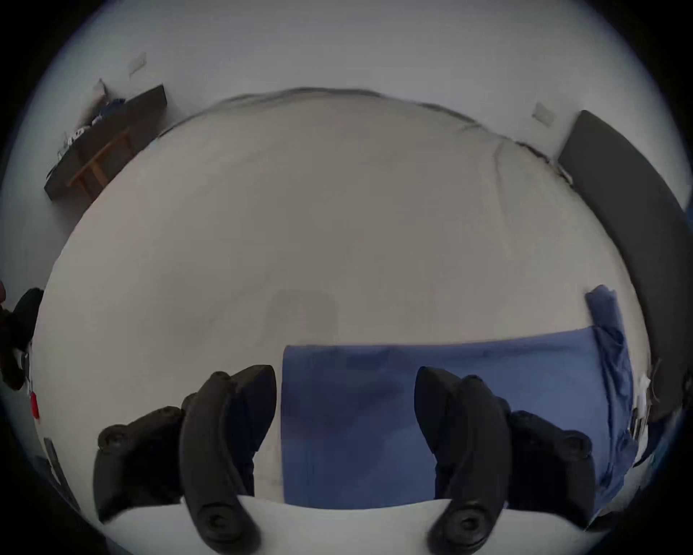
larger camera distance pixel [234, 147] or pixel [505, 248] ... pixel [234, 147]
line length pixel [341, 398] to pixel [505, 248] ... 24.5 centimetres
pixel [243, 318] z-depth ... 13.8 centimetres
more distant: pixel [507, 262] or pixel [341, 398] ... pixel [507, 262]
